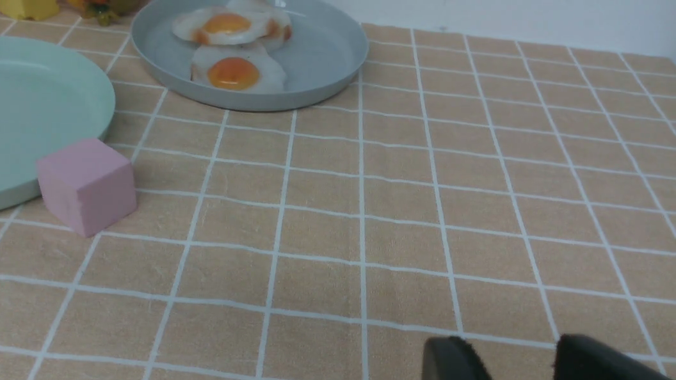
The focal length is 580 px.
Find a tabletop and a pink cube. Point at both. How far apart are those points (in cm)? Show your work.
Tabletop: at (304, 255), depth ≈ 31.5 cm
Pink cube: at (87, 185), depth ≈ 29.2 cm
Difference in the image plane ≈ 11.6 cm
Depth difference = 31.5 - 29.2 = 2.3 cm
Straight-line distance = √(difference in the image plane² + depth difference²) = √(11.6² + 2.3²) = 11.8 cm
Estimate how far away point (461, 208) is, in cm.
35.3
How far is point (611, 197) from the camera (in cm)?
37.2
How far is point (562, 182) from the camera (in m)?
0.381
